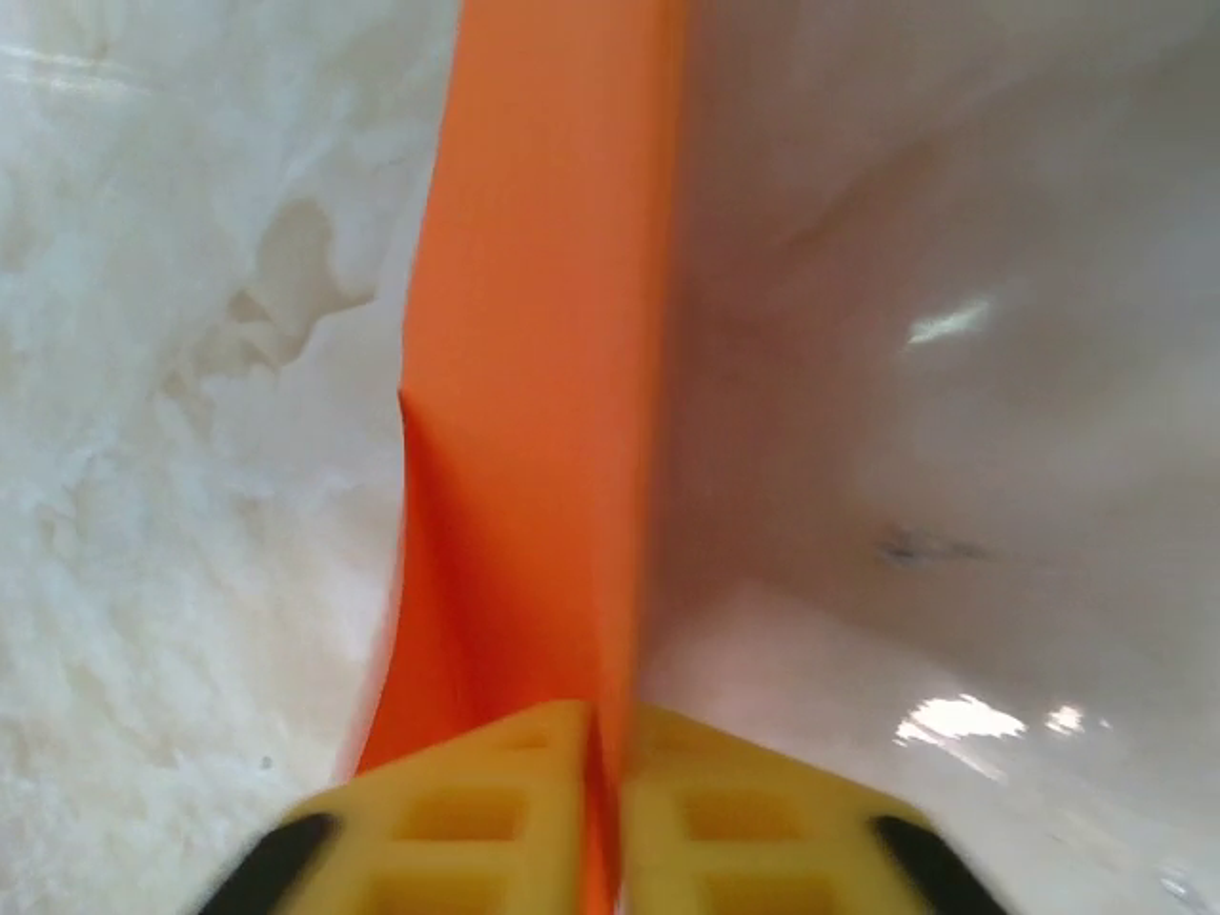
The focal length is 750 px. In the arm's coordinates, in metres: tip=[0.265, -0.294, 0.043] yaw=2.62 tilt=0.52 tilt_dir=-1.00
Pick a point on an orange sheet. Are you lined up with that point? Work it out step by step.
Orange sheet: pixel (536, 304)
Where the gripper would land: (698, 631)
Offset right in the picture ≈ -0.030 m
Offset up in the picture ≈ 0.053 m
Picture right, in the arm's axes = (cos(yaw), sin(yaw)) = (cos(2.62), sin(2.62)) = (-0.867, 0.498)
Picture up, in the arm's axes = (-sin(yaw), cos(yaw)) = (-0.498, -0.867)
Move = offset right × picture right + offset up × picture up = -0.030 × (-0.867, 0.498) + 0.053 × (-0.498, -0.867) = (0.000, -0.061) m
Target = tip + move = (0.265, -0.294) + (0.000, -0.061) = (0.265, -0.355) m
Length of the move = √(0.000² + (-0.061)²) = 0.061 m
Lined up (within 0.02 m)? 0.061 ≥ 0.02, so no
